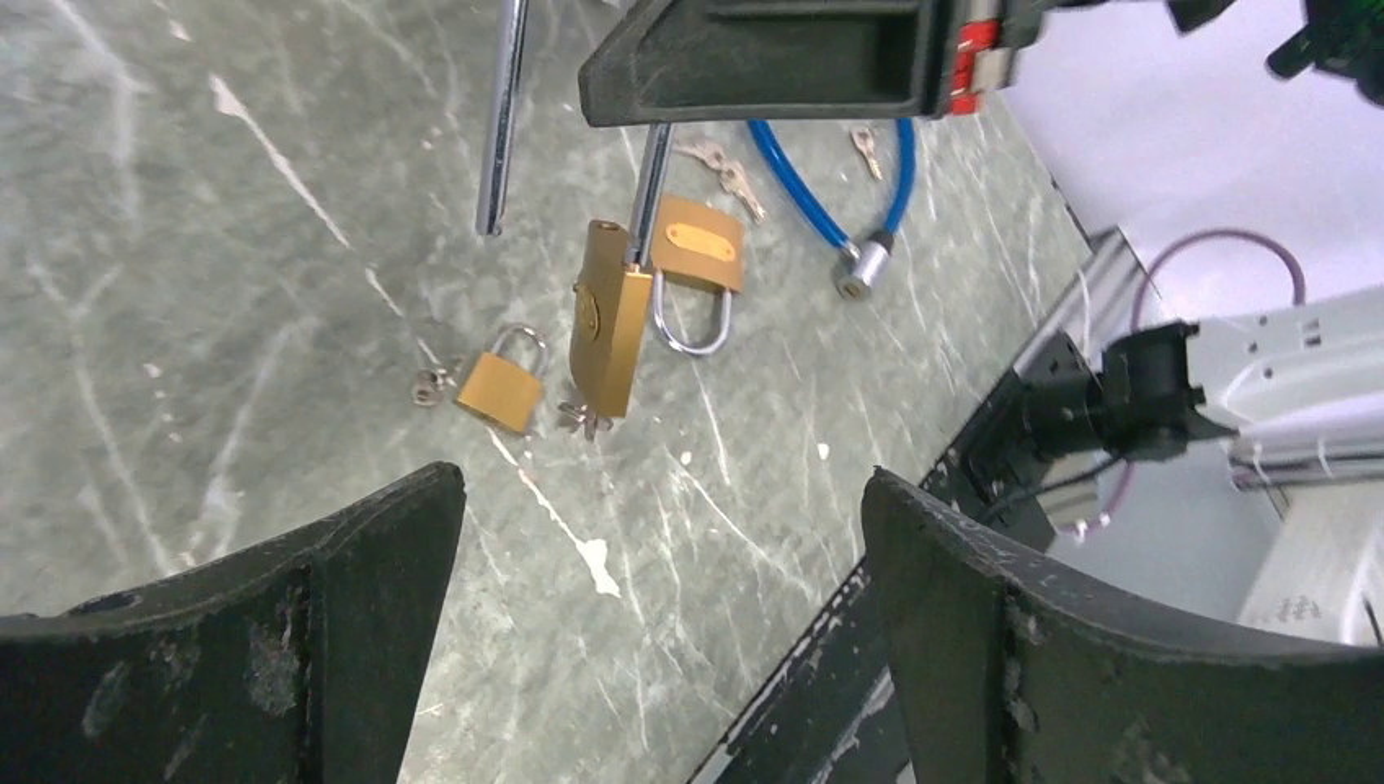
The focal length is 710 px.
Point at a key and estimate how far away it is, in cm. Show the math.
Position in the image: (733, 175)
Edges: (726, 165), (756, 223)
Span in the image = √((756 − 726)² + (223 − 165)²) = 65 px
Real span ≈ 4.4 cm
Distance = focal length × real span / span in the image = 710 × 4.4 / 65 = 48.1 cm
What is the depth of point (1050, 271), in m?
0.662
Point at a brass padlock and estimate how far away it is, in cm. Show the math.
Position in the image: (501, 391)
Edges: (479, 358), (543, 391)
Span in the image = √((543 − 479)² + (391 − 358)²) = 72 px
Real span ≈ 3.7 cm
Distance = focal length × real span / span in the image = 710 × 3.7 / 72 = 36.5 cm
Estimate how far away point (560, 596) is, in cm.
37.0
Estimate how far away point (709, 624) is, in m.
0.409
